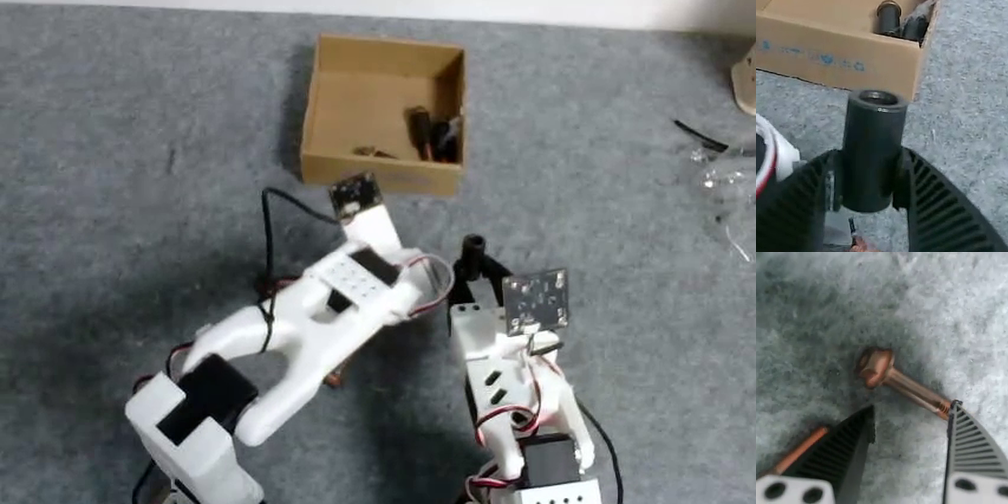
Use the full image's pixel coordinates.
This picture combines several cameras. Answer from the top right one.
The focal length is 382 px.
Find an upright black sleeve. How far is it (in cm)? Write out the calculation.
Location: (870, 142)
Edges: (842, 147), (898, 155)
Span in pixels = sqrt((898 - 842)**2 + (155 - 147)**2) = 57 px
Physical span ~ 1.9 cm
Distance = focal length * physical span / span in pixels = 382 * 1.9 / 57 = 12.7 cm
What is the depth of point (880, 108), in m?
0.119
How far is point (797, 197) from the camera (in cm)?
10.0
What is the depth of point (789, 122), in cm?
24.9
